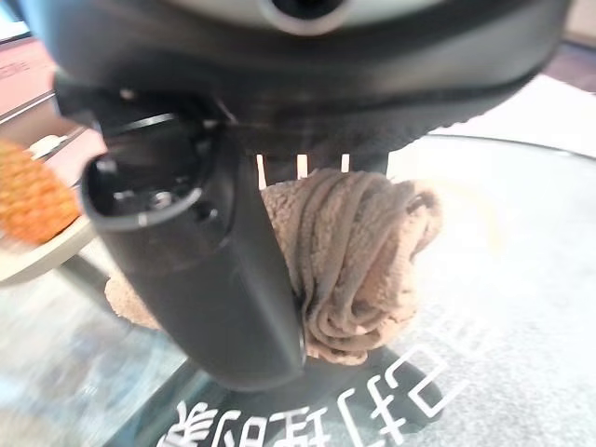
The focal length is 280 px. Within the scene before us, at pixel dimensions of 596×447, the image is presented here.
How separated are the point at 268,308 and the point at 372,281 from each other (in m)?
0.030

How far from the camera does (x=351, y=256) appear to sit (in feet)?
0.257

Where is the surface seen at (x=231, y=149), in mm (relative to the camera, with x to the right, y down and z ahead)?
(-14, -19, 63)

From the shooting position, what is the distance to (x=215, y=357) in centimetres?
7.8

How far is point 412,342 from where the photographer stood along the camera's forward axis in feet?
0.449

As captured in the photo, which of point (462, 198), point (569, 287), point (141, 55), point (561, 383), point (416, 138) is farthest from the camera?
point (462, 198)

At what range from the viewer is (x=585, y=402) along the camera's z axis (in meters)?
0.101

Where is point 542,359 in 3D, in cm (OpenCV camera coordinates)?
(10.3, 5.2, 11.6)

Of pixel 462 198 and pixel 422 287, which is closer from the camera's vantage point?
pixel 422 287

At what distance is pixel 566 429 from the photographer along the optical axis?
0.098 metres

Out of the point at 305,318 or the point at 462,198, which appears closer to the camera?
the point at 305,318

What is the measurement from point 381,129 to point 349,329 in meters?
0.056

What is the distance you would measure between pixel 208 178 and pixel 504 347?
0.143m

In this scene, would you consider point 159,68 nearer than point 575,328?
Yes

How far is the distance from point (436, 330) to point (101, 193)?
0.481 feet

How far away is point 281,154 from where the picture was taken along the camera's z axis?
73 millimetres

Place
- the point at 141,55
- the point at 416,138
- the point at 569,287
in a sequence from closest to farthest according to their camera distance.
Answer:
the point at 141,55 < the point at 416,138 < the point at 569,287

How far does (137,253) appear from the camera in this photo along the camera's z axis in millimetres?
57

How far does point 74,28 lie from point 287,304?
0.071 m

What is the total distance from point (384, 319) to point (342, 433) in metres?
0.061

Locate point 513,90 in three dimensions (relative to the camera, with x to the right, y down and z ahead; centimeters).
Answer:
(4.3, -2.8, 5.5)

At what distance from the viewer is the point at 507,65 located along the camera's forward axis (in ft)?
0.166

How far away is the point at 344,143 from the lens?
0.228 ft
